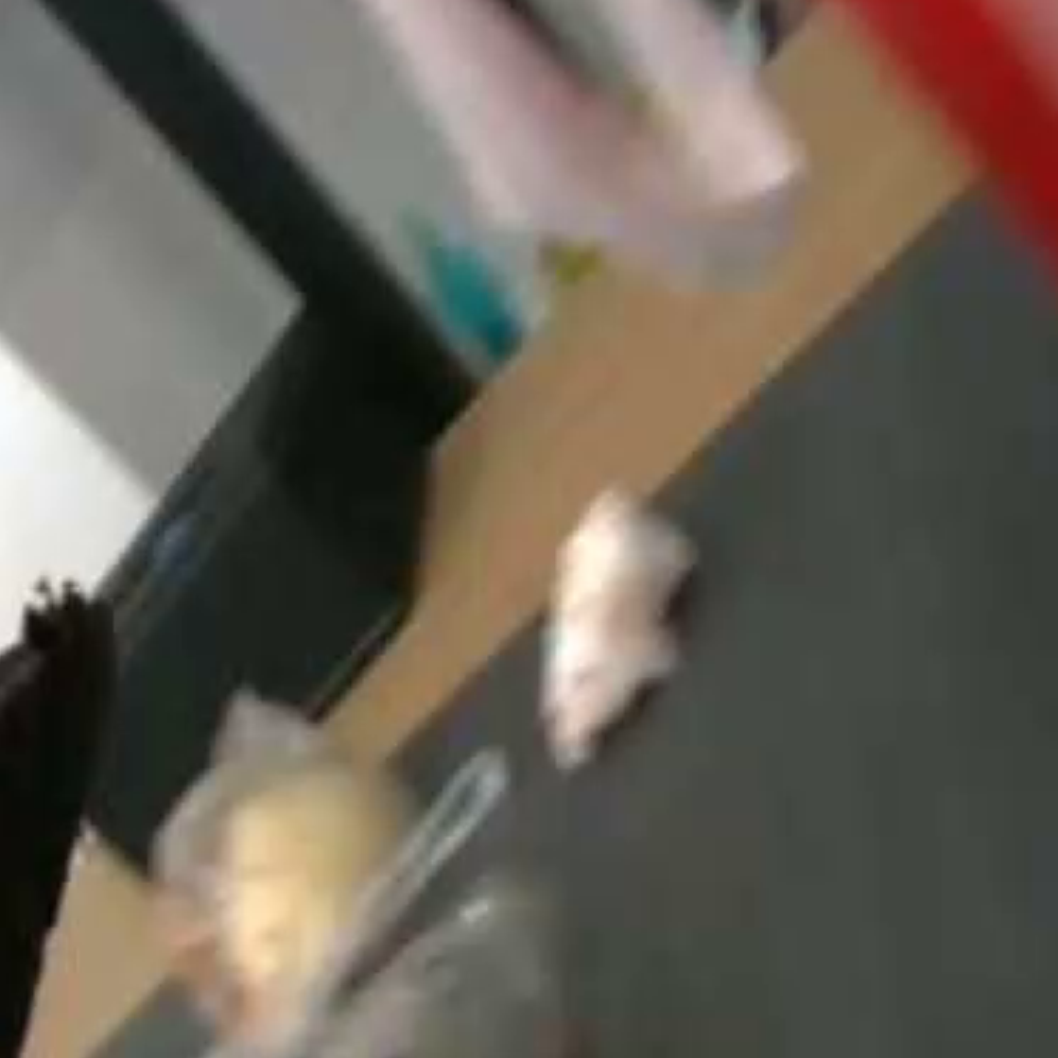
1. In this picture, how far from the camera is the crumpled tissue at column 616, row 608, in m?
0.431 meters.
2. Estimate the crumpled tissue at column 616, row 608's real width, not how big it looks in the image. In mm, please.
44 millimeters.
